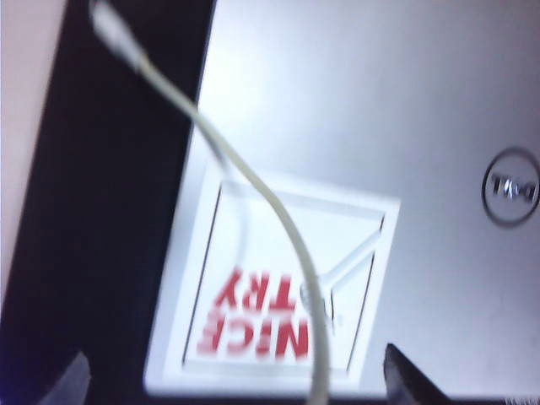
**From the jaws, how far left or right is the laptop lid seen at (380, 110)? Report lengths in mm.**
Best guess: 55mm right.

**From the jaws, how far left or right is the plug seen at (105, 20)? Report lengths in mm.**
Best guess: 61mm left.

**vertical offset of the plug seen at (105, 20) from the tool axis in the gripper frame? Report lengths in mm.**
Move the gripper 63mm up.

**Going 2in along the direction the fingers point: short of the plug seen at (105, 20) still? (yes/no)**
yes

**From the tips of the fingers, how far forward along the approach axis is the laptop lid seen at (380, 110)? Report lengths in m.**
The laptop lid seen at (380, 110) is 0.113m ahead.

